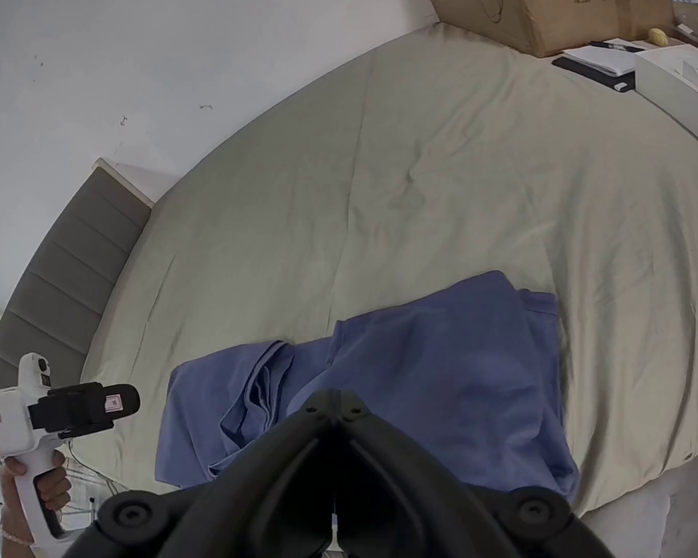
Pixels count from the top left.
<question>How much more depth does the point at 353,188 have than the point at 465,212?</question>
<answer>11.2 cm.</answer>
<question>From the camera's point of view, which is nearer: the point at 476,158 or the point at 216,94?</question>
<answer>The point at 476,158.</answer>
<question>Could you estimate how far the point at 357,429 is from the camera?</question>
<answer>7.6 cm.</answer>
